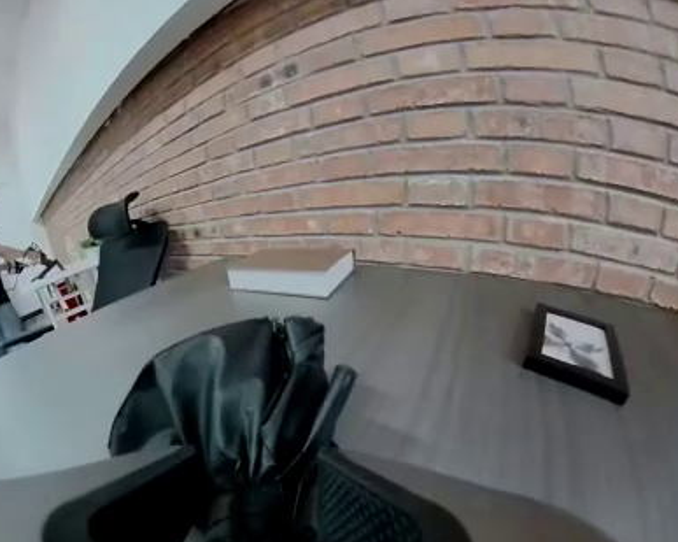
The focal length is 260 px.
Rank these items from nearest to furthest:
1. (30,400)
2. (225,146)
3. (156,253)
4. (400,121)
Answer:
1. (30,400)
2. (400,121)
3. (225,146)
4. (156,253)

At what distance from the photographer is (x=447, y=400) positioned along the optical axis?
0.689 feet

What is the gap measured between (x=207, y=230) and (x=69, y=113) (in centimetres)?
99.9

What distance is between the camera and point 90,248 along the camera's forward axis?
3.703 ft

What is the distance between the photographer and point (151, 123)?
29.17 inches

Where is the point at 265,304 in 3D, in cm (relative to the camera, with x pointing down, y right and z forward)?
(5.2, -11.6, 40.8)

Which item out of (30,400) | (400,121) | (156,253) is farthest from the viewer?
(156,253)

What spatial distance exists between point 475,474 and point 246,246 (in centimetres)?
71.5

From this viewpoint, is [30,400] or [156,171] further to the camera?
[156,171]

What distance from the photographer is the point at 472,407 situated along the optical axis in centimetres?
20.1

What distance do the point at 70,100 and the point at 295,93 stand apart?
112.9 cm

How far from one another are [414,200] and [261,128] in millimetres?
388

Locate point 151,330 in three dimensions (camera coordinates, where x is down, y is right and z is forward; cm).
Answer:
(8.7, -28.7, 33.2)

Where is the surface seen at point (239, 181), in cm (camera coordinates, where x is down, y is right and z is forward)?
(-25.0, -25.6, 67.5)

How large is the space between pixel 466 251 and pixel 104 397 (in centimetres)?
59.9

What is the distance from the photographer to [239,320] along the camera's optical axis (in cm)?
35.9

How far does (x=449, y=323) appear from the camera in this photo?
32.9 centimetres

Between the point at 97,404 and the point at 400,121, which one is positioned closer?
the point at 97,404

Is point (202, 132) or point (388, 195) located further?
point (202, 132)

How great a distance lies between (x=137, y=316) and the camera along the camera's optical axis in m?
0.385

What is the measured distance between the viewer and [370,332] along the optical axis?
317 mm

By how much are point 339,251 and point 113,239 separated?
94.7 centimetres

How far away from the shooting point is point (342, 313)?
0.367 metres
